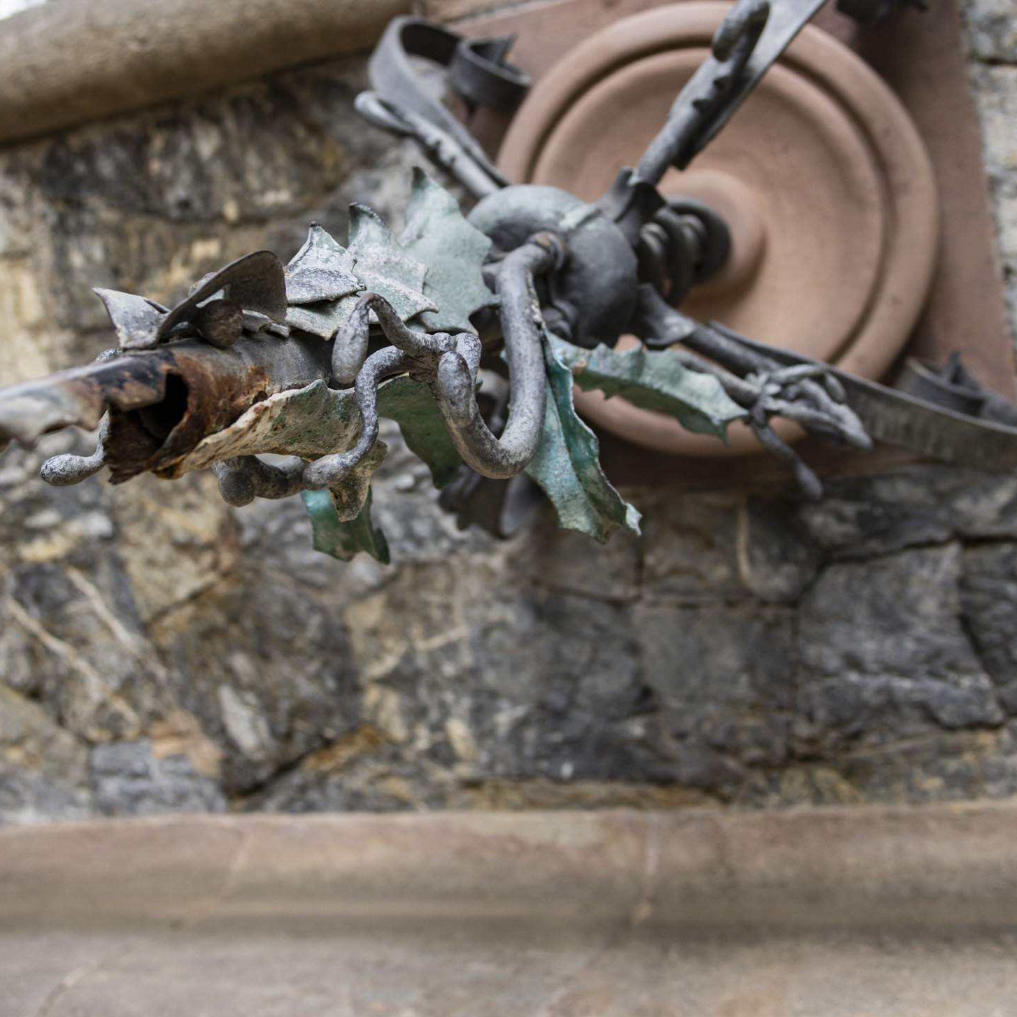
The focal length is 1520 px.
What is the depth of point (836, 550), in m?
1.265
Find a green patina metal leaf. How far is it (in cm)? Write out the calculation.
Position in the image: (394, 266)
Endpoints: (289, 289), (490, 247)
Apparent size = √((490 − 289)² + (289 − 247)²) = 205 px
Actual size ≈ 11.6 cm
Depth = focal length × actual size / apparent size = 1520 × 11.6 / 205 = 86.0 cm
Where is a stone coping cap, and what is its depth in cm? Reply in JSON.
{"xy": [140, 38], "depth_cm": 141.5}
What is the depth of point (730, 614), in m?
1.298
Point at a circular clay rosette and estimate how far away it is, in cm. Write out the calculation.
Position in the image: (767, 187)
Endpoints: (570, 52), (914, 321)
Apparent size = √((914 − 570)² + (321 − 52)²) = 437 px
Actual size ≈ 35.5 cm
Depth = focal length × actual size / apparent size = 1520 × 35.5 / 437 = 123.5 cm
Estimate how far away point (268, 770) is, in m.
1.451
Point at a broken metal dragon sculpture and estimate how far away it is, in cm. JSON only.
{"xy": [450, 308], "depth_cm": 87.2}
